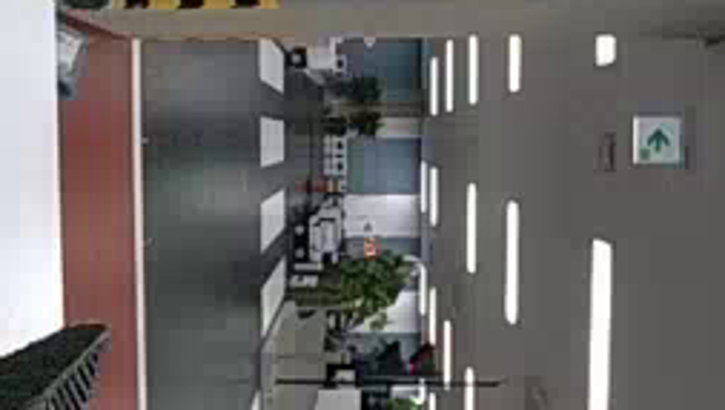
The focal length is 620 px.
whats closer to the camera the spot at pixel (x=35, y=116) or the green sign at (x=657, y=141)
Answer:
spot at pixel (x=35, y=116)
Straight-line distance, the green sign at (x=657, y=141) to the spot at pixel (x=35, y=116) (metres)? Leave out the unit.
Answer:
3.03
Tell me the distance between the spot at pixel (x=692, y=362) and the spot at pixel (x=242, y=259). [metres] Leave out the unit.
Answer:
3.83
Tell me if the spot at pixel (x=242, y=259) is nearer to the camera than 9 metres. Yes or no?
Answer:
Yes.
